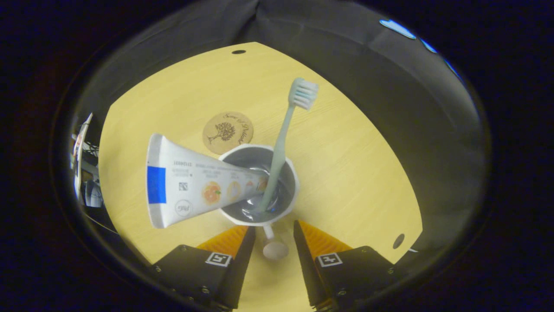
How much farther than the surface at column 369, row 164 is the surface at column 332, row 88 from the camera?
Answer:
By about 0.06 m.
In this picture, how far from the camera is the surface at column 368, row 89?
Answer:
I'd estimate 0.27 m.
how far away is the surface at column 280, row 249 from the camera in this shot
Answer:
It's about 0.09 m away.
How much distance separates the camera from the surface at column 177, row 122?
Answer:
0.23 m, roughly.
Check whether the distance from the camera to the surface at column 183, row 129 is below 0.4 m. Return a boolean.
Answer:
true
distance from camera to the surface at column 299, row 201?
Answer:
Roughly 0.21 m from the viewpoint.
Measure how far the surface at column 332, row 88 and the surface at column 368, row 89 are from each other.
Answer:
About 0.11 m apart.
